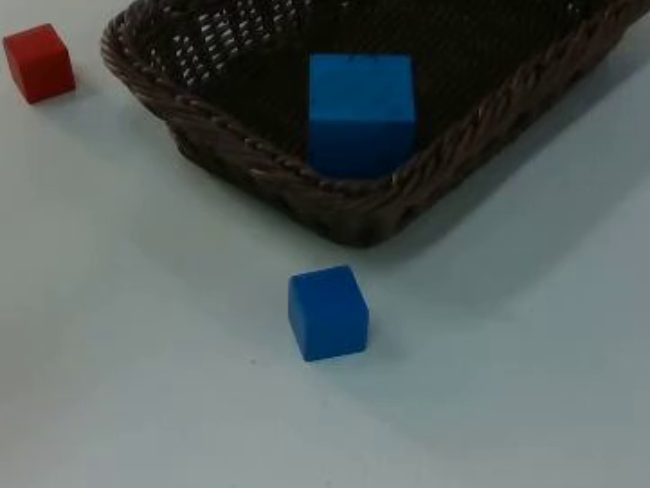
From where the picture was taken, the surface at x=51, y=215 is about 0.561 metres away.
The estimated depth of the surface at x=560, y=135 from the camera is 0.612 metres.
Of the surface at x=373, y=225 and the surface at x=110, y=87, the more remote from the camera is the surface at x=110, y=87.
The image puts the surface at x=249, y=195 at a depth of 0.574 metres.
The surface at x=283, y=240 is at a depth of 0.551 metres.
